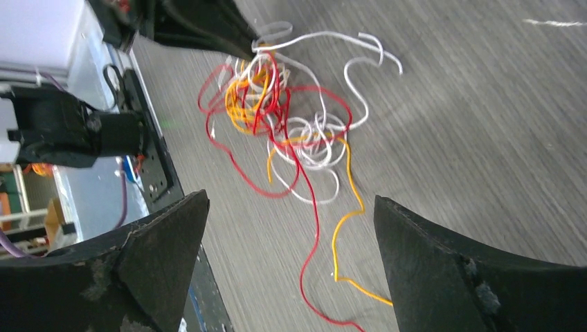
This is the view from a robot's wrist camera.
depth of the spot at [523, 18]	15.5 cm
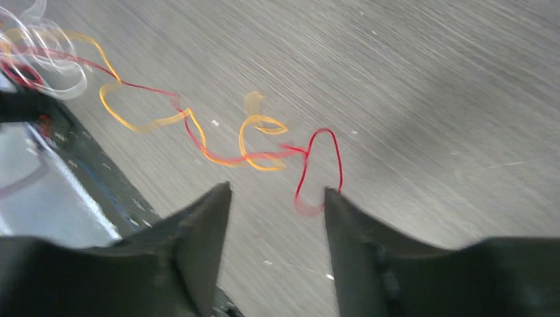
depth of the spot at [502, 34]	21.3 cm
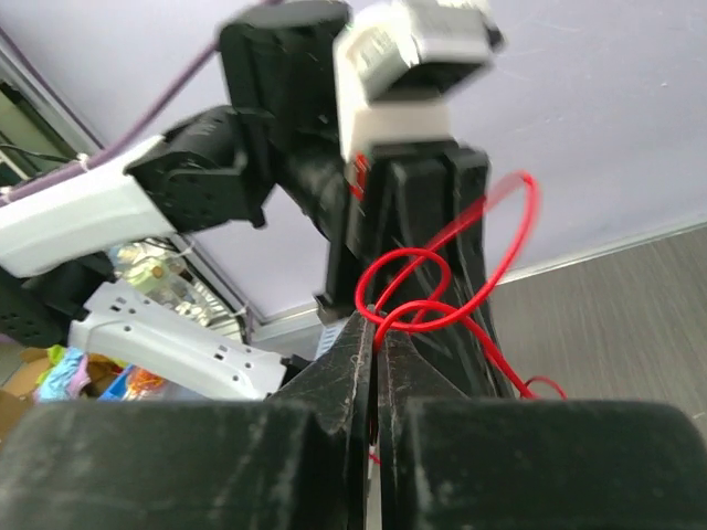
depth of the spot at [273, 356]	50.8 cm
